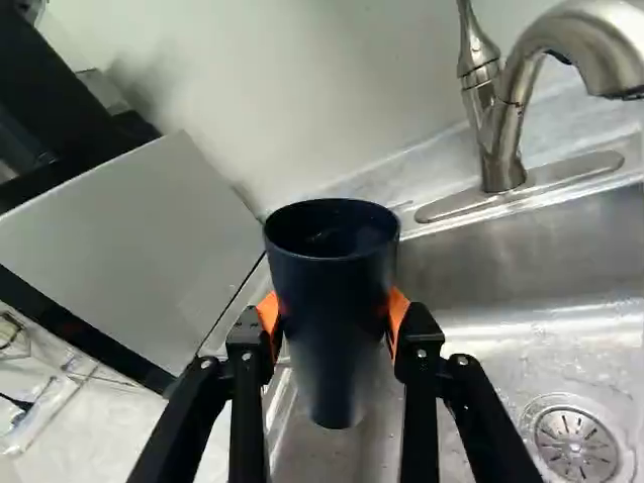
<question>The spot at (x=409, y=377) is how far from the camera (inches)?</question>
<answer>The depth is 4.3 inches.</answer>
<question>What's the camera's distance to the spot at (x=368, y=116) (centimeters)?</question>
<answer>Close to 44.3 centimeters.</answer>
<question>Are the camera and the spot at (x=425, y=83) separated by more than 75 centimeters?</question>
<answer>Nope</answer>
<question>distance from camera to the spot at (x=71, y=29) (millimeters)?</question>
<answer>It's 496 millimeters away.</answer>
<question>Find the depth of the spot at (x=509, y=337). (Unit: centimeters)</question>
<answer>37.8 centimeters.</answer>
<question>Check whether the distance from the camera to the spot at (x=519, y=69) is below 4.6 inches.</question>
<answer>Nope</answer>
